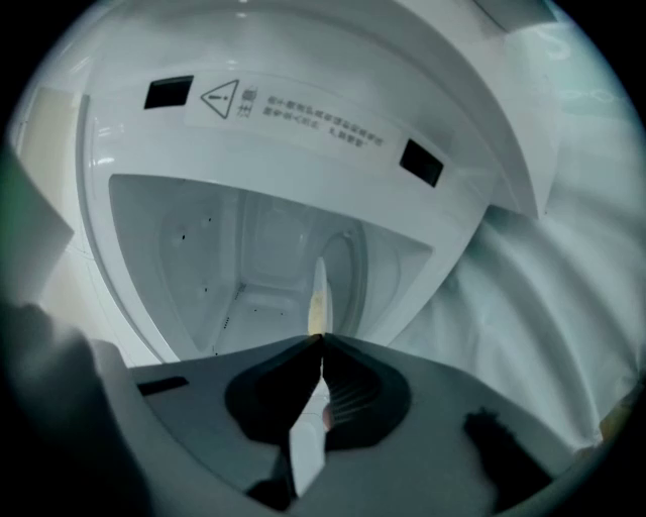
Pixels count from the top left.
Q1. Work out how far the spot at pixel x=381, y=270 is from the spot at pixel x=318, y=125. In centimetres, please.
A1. about 10.4 centimetres

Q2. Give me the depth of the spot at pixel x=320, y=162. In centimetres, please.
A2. about 4.7 centimetres

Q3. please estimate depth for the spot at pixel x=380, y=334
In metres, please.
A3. about 0.118 metres

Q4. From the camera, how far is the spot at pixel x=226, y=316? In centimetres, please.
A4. about 25.8 centimetres

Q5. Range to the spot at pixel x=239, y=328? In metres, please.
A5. about 0.259 metres

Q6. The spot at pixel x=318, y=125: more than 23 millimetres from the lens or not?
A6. yes

